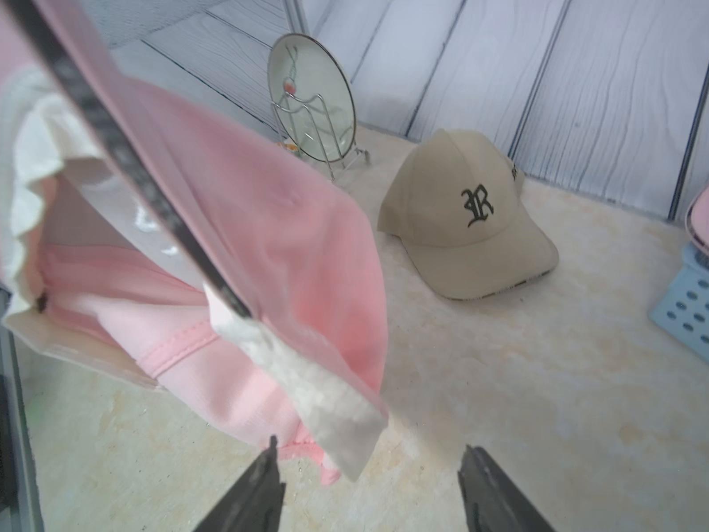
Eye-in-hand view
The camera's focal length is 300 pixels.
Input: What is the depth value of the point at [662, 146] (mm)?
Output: approximately 344 millimeters
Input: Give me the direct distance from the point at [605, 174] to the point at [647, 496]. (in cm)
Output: approximately 37.0 centimeters
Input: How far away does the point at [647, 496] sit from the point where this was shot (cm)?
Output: approximately 20.0 centimeters
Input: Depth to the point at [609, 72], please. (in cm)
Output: approximately 35.1 centimeters
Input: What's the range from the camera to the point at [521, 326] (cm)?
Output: approximately 30.6 centimeters
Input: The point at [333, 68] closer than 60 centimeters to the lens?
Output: yes
